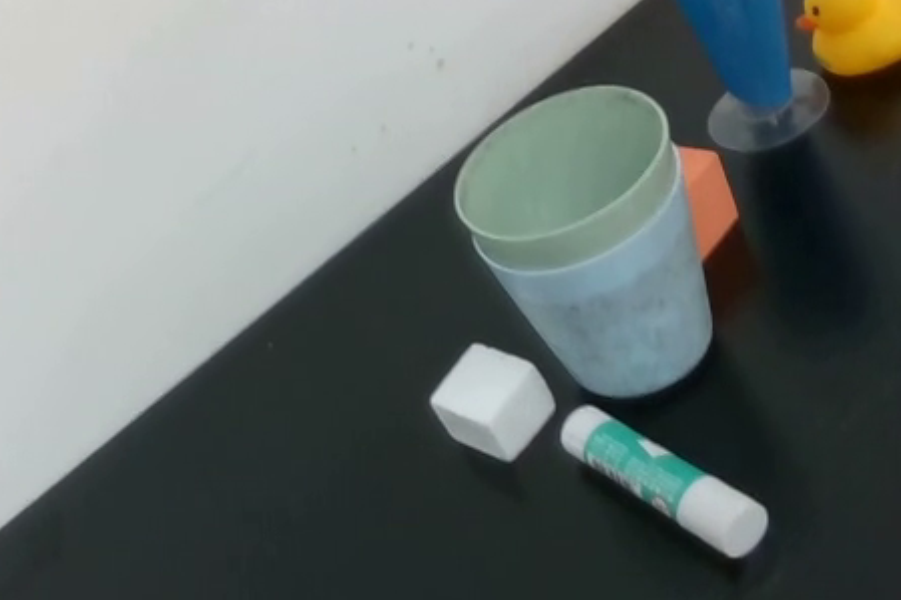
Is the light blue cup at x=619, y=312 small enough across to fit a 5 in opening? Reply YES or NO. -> YES
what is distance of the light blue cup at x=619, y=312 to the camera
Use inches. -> Depth: 17.8 in.
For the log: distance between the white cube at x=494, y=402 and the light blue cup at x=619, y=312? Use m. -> Roughly 0.066 m.
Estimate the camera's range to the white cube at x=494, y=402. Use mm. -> Its depth is about 495 mm.
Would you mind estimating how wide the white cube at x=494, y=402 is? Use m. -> Somewhere near 0.044 m.
